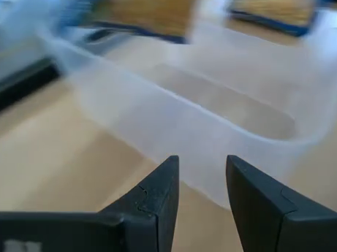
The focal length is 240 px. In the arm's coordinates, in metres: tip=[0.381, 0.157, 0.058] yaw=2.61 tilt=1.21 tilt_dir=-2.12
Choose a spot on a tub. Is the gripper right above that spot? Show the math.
Tub: pixel (236, 113)
Spot straight below the gripper: (192, 229)
Gap right in the image ≈ 0.047 m
Gap up in the image ≈ 0.110 m
Image right, in the arm's axes = (cos(yaw), sin(yaw)) = (cos(2.61), sin(2.61)) = (-0.862, 0.507)
Image up, in the arm's axes = (-sin(yaw), cos(yaw)) = (-0.507, -0.862)
Move = gap right × image right + gap up × image up = 0.047 × (-0.862, 0.507) + 0.110 × (-0.507, -0.862) = (-0.096, -0.071) m
Goal = tip + move = (0.381, 0.157) + (-0.096, -0.071) = (0.285, 0.086) m
Length of the move = √((-0.096)² + (-0.071)²) = 0.119 m
Lined up (within 0.02 m)? 0.119 ≥ 0.02, so no
